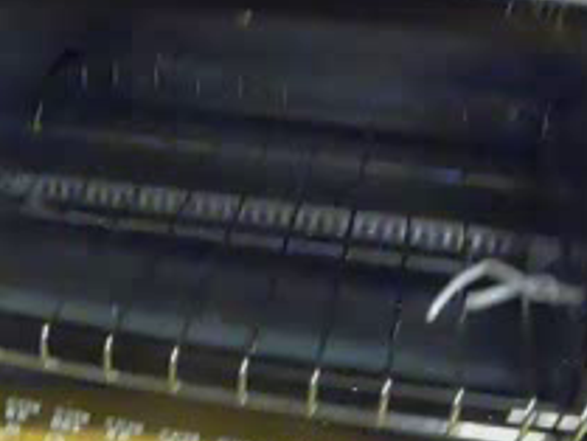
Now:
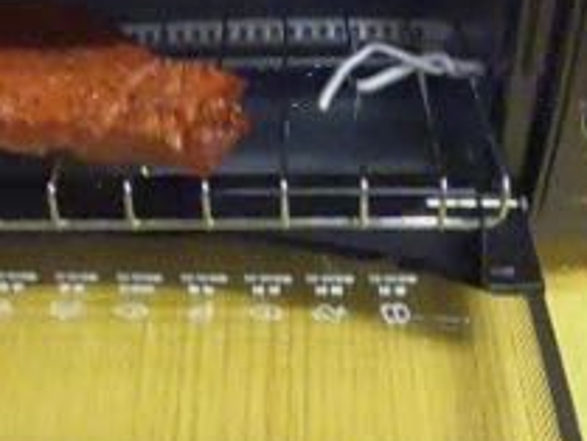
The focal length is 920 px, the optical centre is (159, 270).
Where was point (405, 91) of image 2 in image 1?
[509, 312]
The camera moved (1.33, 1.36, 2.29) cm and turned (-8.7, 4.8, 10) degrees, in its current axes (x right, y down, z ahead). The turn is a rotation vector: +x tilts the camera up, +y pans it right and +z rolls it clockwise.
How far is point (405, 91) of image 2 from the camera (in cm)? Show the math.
Same point in image 1: (509, 312)
Lens distortion: too large to triangulate
Depth by eye ≈ 30.3 cm
